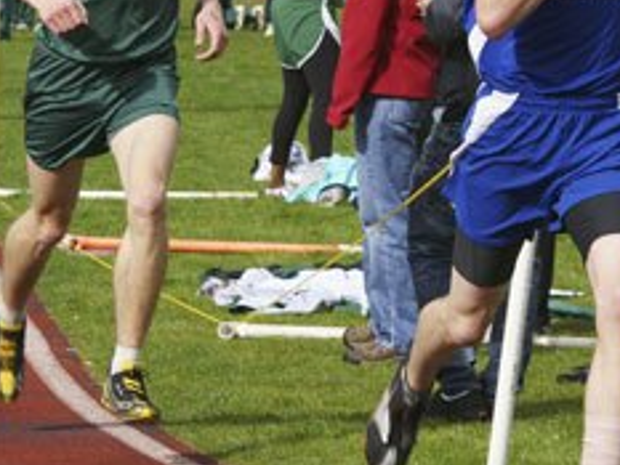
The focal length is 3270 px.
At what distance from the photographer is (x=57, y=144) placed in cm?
1058

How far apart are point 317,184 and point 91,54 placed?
8529 millimetres

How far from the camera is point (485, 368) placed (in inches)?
479

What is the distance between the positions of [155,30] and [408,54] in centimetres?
163

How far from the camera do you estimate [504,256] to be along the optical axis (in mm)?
8431

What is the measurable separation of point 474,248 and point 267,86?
20.4 metres

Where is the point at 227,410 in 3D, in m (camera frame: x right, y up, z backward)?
(-0.29, -0.62, -11.39)

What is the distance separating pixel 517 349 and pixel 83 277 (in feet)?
19.5

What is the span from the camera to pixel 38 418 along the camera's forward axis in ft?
36.8

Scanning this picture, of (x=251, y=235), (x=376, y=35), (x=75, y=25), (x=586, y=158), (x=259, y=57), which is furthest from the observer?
(x=259, y=57)

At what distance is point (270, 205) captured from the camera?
18.6m

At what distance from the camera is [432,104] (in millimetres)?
11961

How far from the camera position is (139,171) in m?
10.4

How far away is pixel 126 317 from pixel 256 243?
18.6ft

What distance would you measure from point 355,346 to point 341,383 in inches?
23.2

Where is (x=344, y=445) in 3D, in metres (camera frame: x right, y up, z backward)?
(0.11, -0.69, -10.59)

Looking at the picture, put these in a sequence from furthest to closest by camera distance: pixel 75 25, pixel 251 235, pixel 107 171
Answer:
pixel 107 171, pixel 251 235, pixel 75 25

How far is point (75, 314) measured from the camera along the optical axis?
13.8 m

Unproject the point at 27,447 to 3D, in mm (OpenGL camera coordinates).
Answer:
(-908, -694, -10579)

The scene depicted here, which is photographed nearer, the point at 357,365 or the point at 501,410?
the point at 501,410

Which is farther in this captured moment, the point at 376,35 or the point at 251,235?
the point at 251,235

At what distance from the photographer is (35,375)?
12.2 metres
